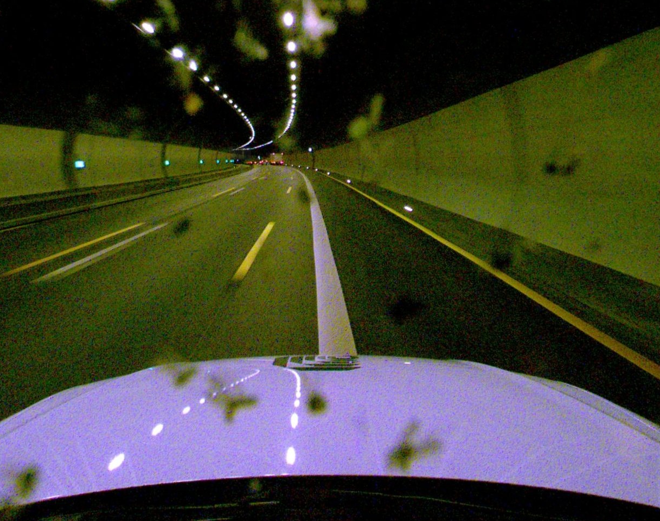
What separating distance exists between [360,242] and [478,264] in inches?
103

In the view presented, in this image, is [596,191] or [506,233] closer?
[596,191]

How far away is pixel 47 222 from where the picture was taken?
13321 mm

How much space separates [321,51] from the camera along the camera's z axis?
23.5 meters

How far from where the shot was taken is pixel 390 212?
1571 centimetres

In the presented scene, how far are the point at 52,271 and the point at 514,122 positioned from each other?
8.81 m

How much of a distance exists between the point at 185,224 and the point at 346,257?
5714mm

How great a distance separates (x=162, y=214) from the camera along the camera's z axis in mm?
15271

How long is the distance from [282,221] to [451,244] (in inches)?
196

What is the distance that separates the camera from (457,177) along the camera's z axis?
15.1 meters

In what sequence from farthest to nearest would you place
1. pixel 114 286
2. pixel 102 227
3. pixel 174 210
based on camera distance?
pixel 174 210 → pixel 102 227 → pixel 114 286

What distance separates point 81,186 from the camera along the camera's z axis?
2785cm

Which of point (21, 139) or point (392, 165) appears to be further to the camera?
point (392, 165)

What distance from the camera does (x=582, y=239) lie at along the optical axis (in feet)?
27.0

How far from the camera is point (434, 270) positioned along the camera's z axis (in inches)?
300

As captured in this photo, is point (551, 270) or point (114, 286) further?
point (551, 270)

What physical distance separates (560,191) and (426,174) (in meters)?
10.1

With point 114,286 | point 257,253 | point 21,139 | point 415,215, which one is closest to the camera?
point 114,286

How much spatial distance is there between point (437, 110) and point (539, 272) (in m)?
10.0

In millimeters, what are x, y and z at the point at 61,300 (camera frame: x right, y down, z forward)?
(-3010, 417, 5952)

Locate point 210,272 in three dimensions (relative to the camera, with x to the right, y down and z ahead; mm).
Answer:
(-1679, 142, 7437)

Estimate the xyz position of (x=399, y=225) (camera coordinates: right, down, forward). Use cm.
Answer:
(164, -86, 1255)

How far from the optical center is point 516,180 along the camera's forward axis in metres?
10.9
